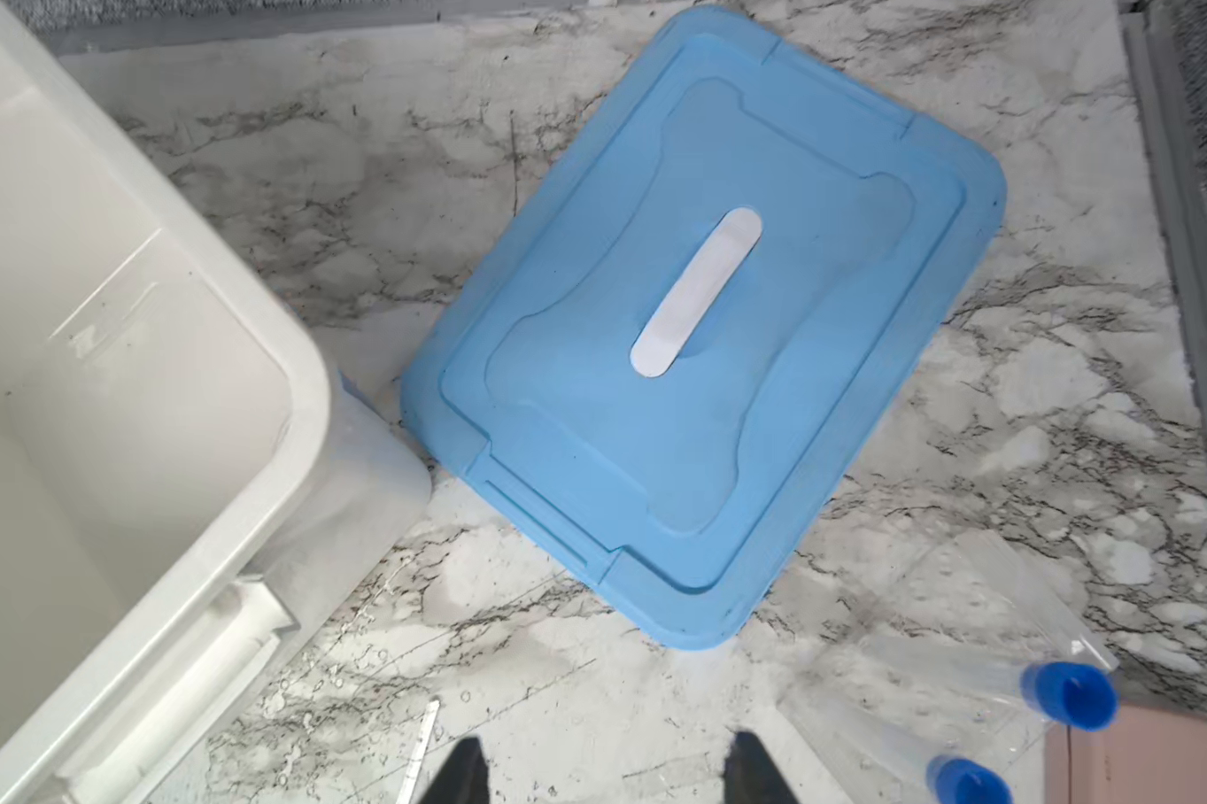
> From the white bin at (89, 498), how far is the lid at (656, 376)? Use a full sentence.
The direct distance between the white bin at (89, 498) and the lid at (656, 376) works out to 36.3 cm.
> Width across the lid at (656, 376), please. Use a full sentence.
Side to side, the width of the lid at (656, 376) is about 23.7 cm.
